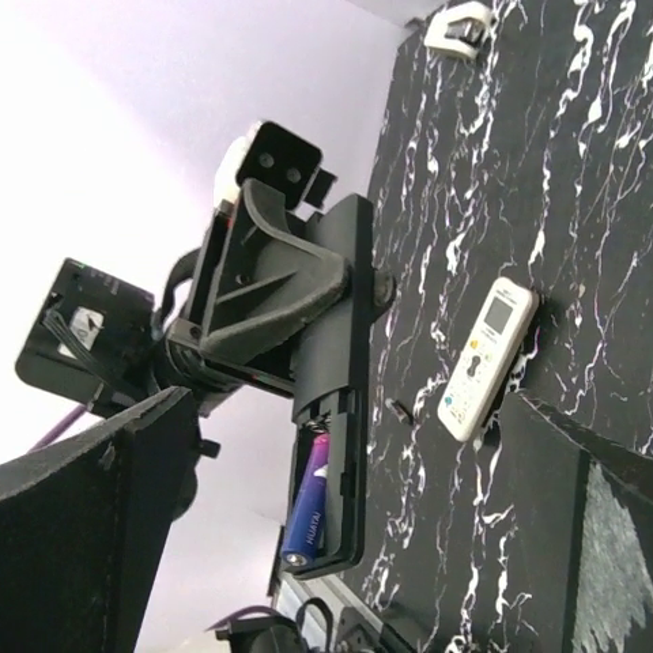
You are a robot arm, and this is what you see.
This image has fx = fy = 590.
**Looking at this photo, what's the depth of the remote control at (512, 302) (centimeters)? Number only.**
45.0

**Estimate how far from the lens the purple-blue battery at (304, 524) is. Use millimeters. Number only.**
174

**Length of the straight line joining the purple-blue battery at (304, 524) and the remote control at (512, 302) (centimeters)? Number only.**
31.4

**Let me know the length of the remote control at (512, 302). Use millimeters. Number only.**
130

